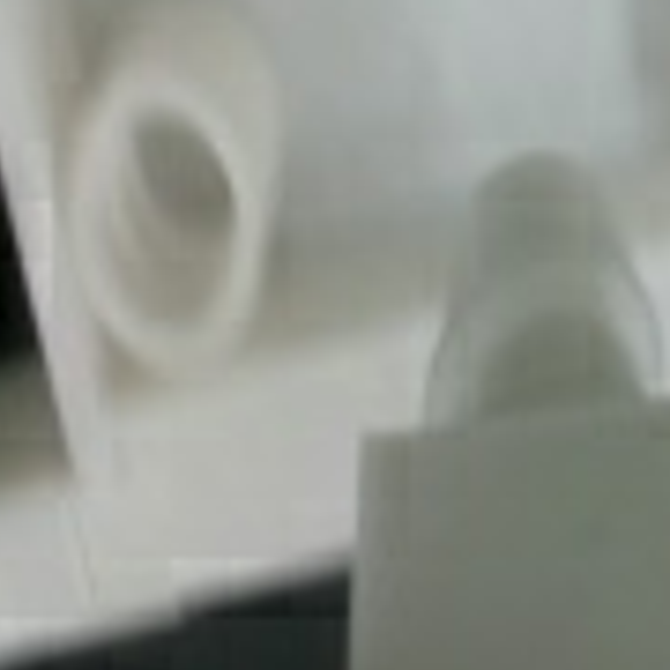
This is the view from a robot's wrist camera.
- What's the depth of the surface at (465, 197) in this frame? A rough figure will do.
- Around 23 cm.
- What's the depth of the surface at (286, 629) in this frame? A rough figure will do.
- Around 27 cm.
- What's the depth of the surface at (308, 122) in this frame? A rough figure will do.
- Around 23 cm.
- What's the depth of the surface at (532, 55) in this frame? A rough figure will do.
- Around 22 cm.
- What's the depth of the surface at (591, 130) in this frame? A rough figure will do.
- Around 22 cm.
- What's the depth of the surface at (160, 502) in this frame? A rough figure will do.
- Around 22 cm.
